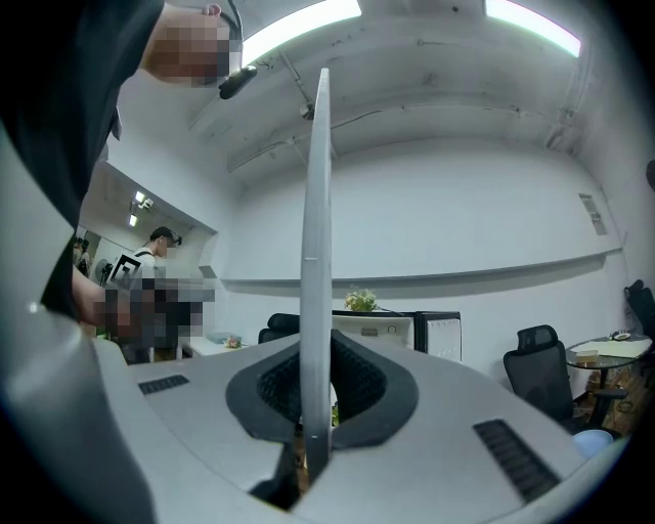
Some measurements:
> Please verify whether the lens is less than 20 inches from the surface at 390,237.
No
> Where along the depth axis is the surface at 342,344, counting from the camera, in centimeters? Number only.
8.5
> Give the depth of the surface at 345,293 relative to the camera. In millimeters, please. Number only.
1314
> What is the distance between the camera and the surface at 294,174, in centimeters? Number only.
200.6
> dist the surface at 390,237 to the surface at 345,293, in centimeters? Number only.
59.9
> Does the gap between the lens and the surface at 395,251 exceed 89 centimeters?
Yes
